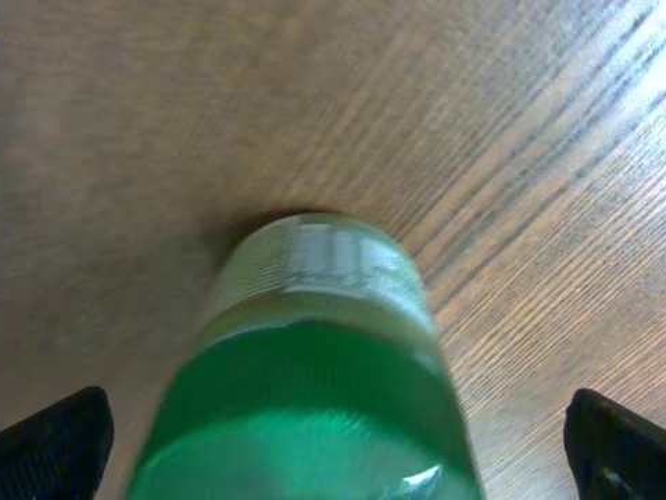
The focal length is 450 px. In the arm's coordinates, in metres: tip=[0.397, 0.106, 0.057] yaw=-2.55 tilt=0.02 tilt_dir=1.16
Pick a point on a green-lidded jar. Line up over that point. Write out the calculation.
Green-lidded jar: at (311, 414)
Going straight down, the gripper lands at: (337, 275)
Error right in the picture ~ -0.002 m
Error up in the picture ~ 0.021 m, after correcting for the viewing angle (in raw pixels, the point is below the landing spot)
Picture right, in the arm's axes = (cos(yaw), sin(yaw)) = (cos(-2.55), sin(-2.55)) = (-0.830, -0.558)
Picture up, in the arm's axes = (-sin(yaw), cos(yaw)) = (0.558, -0.830)
Move = error right * picture right + error up * picture up = -0.002 * (-0.830, -0.558) + 0.021 * (0.558, -0.830) = (0.013, -0.016) m
New position = tip + move = (0.397, 0.106) + (0.013, -0.016) = (0.410, 0.090) m
Distance to move = sqrt(0.013**2 + (-0.016)**2) = 0.021 m
Lined up to begin with (within 0.02 m)? 0.021 >= 0.02, so no
